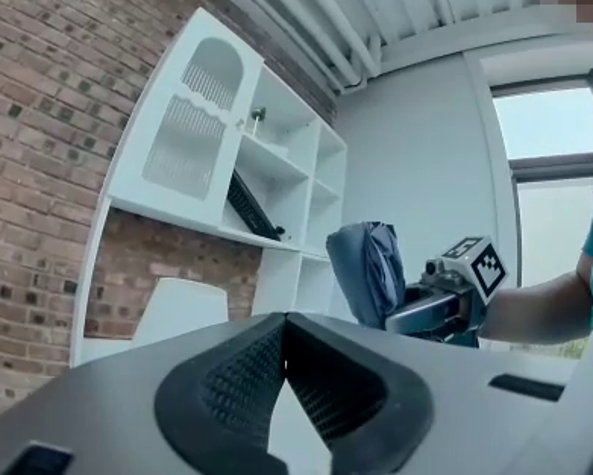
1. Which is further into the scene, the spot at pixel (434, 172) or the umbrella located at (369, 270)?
spot at pixel (434, 172)
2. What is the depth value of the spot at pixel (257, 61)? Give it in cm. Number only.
66.9
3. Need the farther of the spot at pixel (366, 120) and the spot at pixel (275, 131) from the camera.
spot at pixel (366, 120)
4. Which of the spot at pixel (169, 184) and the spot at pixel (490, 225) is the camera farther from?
spot at pixel (490, 225)
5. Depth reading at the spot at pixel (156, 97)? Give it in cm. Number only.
44.0
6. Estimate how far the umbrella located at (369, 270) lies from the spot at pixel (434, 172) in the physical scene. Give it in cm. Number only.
127.3
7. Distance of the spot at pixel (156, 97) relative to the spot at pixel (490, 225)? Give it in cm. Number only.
146.7
